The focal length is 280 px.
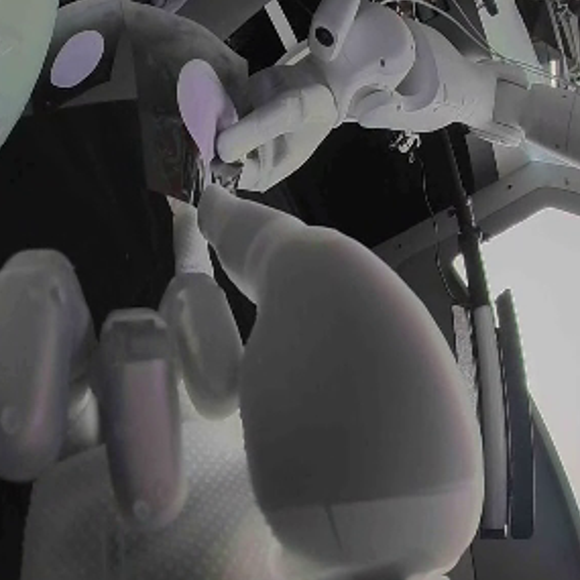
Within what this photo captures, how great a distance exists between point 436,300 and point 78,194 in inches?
86.39

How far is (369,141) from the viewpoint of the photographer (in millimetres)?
2444

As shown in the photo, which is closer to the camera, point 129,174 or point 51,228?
point 51,228

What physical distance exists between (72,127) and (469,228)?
3.674 feet

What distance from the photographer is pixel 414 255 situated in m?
2.43

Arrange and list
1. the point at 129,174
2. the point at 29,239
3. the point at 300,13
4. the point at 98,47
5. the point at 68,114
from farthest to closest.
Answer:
the point at 300,13 > the point at 129,174 > the point at 68,114 > the point at 29,239 > the point at 98,47

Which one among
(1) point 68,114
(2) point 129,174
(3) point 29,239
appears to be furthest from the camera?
(2) point 129,174

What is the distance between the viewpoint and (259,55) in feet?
6.79

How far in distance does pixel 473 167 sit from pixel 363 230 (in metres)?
1.39

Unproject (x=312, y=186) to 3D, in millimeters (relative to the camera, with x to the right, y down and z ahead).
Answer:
(233, -823, 2644)

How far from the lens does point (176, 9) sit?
28.9 centimetres

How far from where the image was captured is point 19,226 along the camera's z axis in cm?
41.8

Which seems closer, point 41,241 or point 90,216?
point 41,241

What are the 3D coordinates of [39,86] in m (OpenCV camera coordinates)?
(-0.307, -0.209, 0.210)

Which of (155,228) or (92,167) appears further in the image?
(155,228)

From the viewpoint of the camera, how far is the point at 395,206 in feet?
8.84

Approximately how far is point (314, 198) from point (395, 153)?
0.89m

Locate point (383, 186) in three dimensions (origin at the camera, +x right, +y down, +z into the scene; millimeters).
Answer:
(956, -828, 2617)

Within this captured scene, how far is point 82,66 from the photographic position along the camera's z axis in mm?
250

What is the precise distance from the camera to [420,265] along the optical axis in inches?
90.33

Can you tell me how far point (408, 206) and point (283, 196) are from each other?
1.32 meters

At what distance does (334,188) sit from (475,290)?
2271 millimetres

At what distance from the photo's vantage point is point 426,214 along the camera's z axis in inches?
105.90
